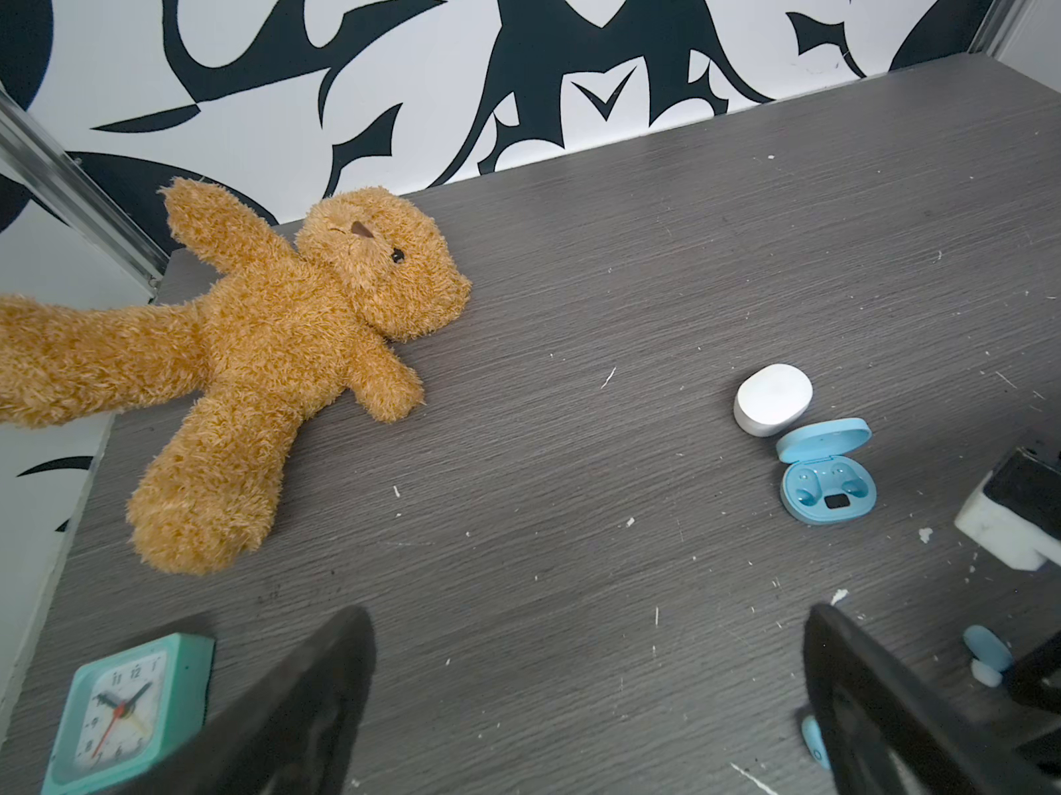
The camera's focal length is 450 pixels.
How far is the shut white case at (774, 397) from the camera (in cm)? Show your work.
Actual span: about 6.2 cm
Edges: (738, 424), (805, 375)
Apparent span = sqrt((805 - 738)^2 + (424 - 375)^2) = 83 px
Distance = focal length * actual span / apparent span = 450 * 6.2 / 83 = 33.6 cm
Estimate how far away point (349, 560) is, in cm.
31.5
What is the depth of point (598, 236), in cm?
48.8
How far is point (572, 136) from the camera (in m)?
0.609
